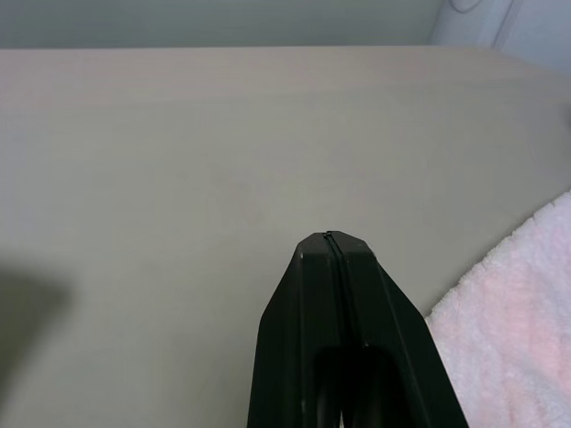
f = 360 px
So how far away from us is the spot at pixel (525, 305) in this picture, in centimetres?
~20.9 centimetres
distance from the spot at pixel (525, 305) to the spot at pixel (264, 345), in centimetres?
~20.7 centimetres
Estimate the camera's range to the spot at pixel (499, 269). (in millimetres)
~226 millimetres
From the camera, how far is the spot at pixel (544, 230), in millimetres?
~264 millimetres
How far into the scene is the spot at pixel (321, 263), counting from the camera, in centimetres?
~7.1 centimetres
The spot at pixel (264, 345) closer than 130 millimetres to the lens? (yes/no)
Yes
